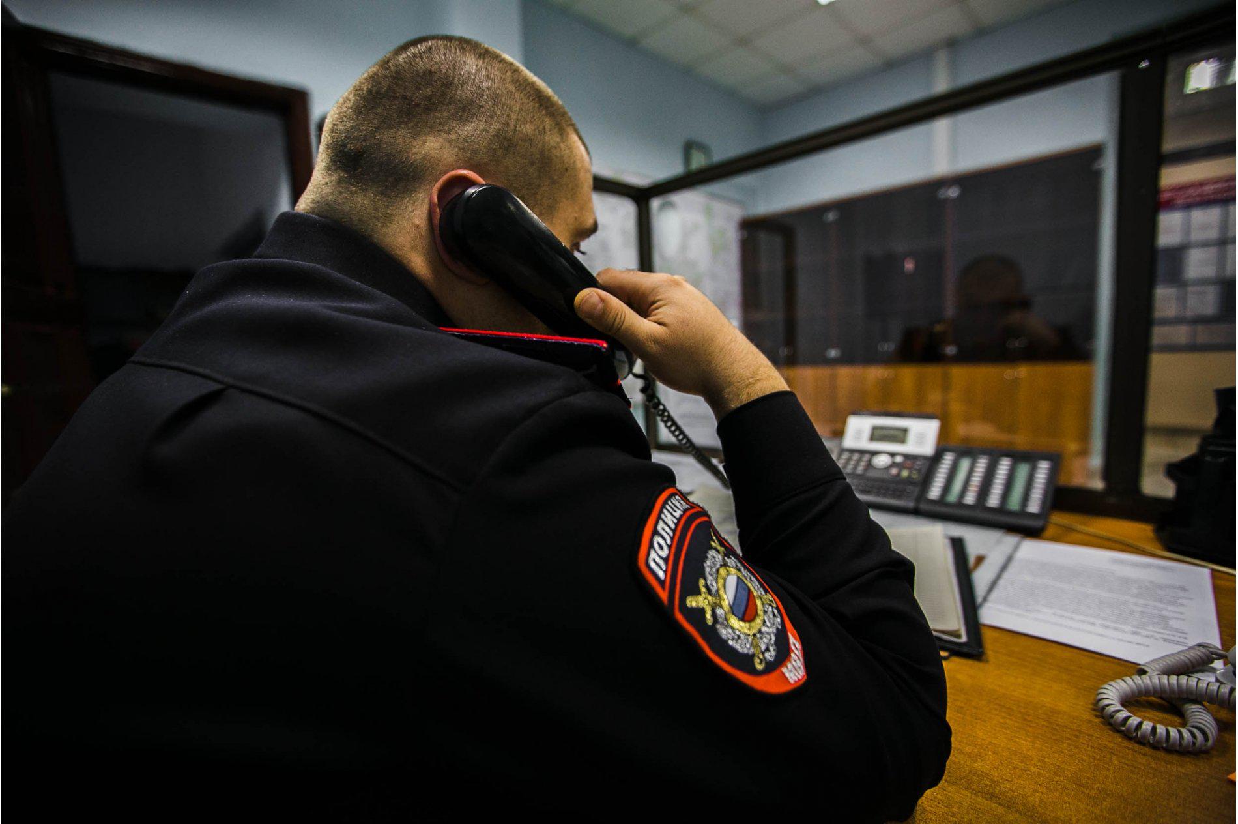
Q1. Looking at the black coiled phone cord at (679, 429), how wide is it, in centimeters? Just the number.
A1. 1.3

Q2. which of the black coiled phone cord at (679, 429) and the notebook on desk does the camera see from farther away
A2. black coiled phone cord

